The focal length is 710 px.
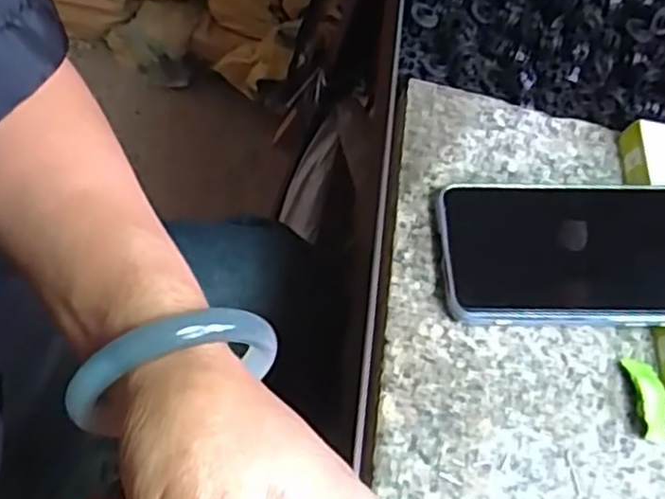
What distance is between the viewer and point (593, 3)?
1.522 ft

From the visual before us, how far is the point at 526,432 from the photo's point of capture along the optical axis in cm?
33.0

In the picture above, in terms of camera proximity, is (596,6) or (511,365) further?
(596,6)

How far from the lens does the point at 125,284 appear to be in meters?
0.223

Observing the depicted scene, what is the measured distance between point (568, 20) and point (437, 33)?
0.082 m

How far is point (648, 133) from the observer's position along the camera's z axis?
41.9cm

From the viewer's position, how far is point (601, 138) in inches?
16.97

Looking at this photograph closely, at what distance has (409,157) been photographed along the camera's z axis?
38.8 centimetres

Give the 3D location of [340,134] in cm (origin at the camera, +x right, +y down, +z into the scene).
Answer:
(0.8, -13.2, 81.9)

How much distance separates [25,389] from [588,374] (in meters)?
0.329

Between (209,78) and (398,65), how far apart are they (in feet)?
3.140

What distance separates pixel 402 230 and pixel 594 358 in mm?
111

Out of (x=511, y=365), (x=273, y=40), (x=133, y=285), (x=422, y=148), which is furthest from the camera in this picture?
(x=273, y=40)

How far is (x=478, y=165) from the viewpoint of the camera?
1.305ft

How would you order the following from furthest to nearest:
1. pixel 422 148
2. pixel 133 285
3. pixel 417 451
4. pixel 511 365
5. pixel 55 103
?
pixel 422 148 > pixel 511 365 > pixel 417 451 > pixel 55 103 > pixel 133 285

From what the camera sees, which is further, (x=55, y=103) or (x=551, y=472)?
(x=551, y=472)

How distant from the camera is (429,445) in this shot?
31.3 centimetres

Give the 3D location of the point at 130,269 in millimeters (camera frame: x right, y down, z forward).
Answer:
(-66, 6, 225)

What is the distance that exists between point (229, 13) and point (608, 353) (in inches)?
42.90

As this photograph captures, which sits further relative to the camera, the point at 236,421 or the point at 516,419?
the point at 516,419

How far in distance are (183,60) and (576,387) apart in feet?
3.730

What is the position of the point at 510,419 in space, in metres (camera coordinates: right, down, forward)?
(0.080, 0.077, 0.330)

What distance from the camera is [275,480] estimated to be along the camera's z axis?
18.7 centimetres
